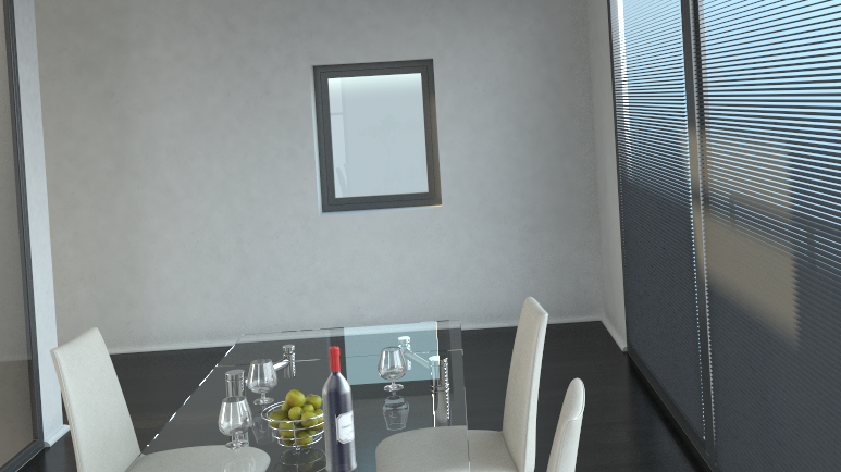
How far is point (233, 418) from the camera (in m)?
2.736
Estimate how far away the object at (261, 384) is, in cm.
318.3
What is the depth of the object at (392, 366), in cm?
324.6
